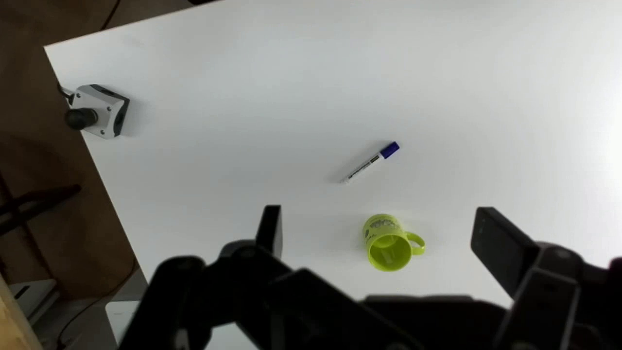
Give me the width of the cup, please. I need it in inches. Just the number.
4.4
